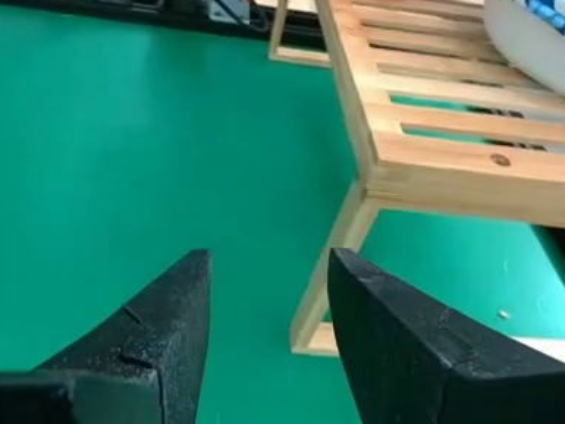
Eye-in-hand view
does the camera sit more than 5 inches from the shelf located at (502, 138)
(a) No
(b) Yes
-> b
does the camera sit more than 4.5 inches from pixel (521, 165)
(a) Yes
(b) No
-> a
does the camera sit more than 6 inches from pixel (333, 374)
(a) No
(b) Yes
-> b
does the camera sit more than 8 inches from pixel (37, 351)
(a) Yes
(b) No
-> a
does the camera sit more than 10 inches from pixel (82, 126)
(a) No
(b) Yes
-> b
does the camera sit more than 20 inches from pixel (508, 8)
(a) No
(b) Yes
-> a
